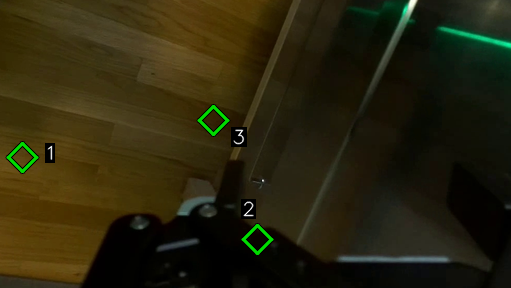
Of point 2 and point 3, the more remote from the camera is point 3.
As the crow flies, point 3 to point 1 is 43.7 centimetres.
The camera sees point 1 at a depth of 87.7 centimetres.
